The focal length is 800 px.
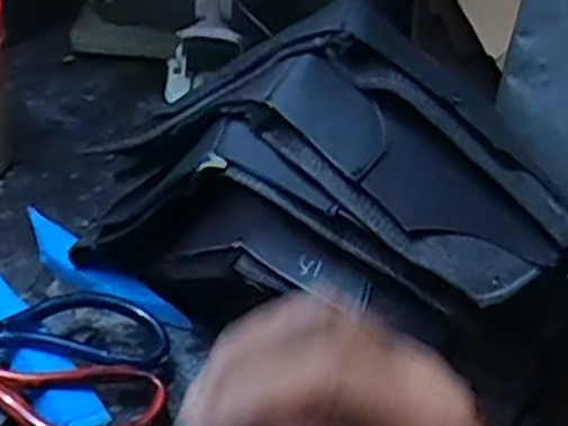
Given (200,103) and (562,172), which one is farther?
(562,172)

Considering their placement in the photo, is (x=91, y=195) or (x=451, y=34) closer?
(x=91, y=195)

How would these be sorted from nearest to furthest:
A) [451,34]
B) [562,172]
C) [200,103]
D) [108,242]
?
1. [200,103]
2. [108,242]
3. [562,172]
4. [451,34]

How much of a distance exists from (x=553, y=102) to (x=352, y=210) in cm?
29.5

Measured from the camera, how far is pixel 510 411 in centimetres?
45.1

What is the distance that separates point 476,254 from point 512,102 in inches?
11.06

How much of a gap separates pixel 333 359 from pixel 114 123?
57.0 cm

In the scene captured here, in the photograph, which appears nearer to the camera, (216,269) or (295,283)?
(295,283)

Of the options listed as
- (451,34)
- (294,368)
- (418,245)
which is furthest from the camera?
(451,34)

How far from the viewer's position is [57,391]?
0.450 m

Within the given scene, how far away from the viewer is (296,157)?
42.1cm

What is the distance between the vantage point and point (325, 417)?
22.1cm

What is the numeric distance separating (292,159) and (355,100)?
0.167 feet

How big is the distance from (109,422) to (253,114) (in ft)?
0.624

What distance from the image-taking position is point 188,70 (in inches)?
31.82

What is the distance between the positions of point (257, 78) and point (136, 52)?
0.421 metres

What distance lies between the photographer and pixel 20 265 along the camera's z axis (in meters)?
0.578

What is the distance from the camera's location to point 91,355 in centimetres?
47.0

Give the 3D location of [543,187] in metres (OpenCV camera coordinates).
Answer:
(0.150, -0.015, 0.454)

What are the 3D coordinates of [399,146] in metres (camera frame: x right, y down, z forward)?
(0.061, -0.035, 0.420)

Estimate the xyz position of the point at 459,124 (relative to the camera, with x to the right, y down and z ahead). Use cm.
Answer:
(9.4, -4.8, 42.5)

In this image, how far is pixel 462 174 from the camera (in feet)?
1.400

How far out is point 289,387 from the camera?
21.9 centimetres
